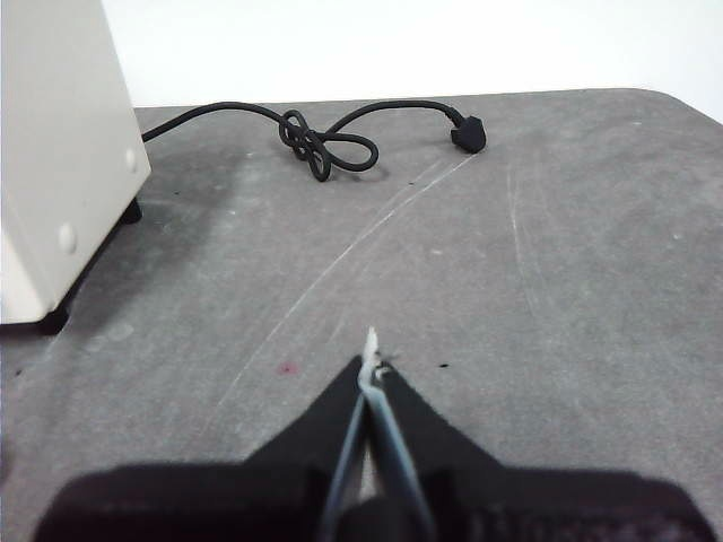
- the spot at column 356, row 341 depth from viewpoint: 0.29m
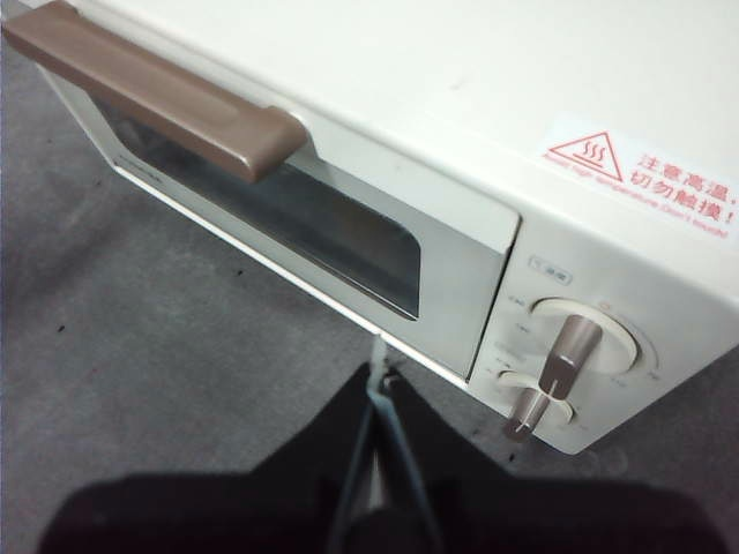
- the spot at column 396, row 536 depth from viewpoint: 0.10m
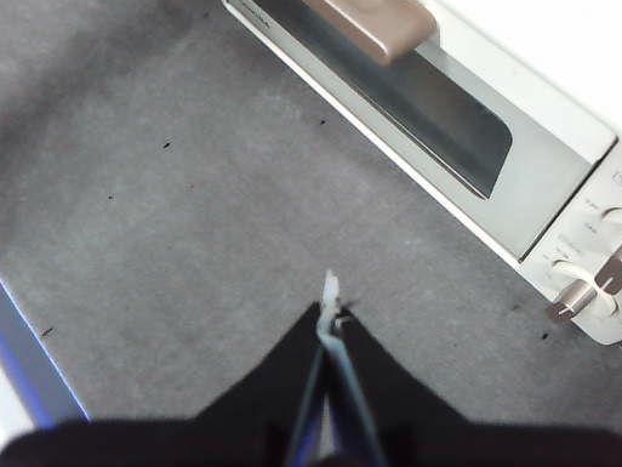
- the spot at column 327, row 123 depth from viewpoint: 0.41m
